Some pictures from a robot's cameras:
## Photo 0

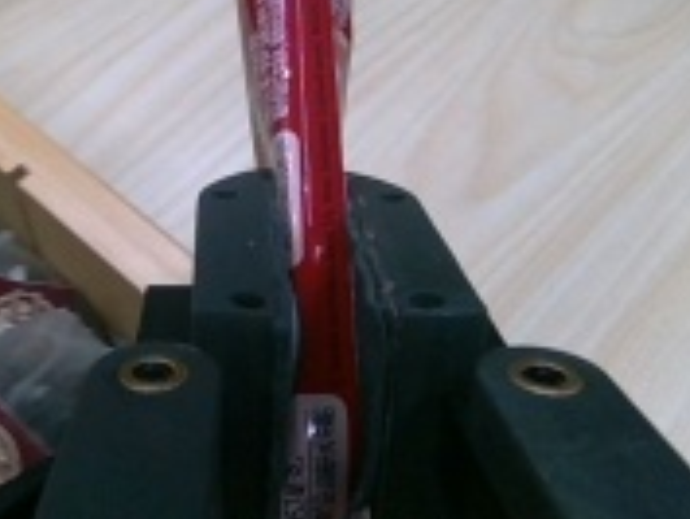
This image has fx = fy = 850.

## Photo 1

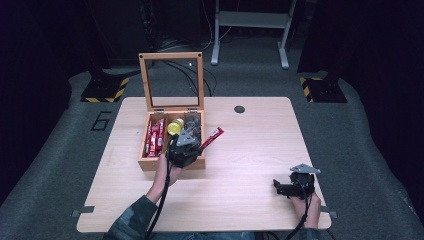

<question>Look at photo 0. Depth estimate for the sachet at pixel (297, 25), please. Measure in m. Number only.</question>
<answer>0.097</answer>
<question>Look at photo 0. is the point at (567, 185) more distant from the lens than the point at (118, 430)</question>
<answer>yep</answer>
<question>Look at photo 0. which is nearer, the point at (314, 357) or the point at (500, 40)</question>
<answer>point at (314, 357)</answer>
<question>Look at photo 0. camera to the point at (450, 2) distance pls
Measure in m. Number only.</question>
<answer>0.316</answer>
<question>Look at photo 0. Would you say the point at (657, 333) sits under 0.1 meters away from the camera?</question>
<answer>nope</answer>
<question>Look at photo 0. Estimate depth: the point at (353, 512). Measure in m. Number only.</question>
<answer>0.089</answer>
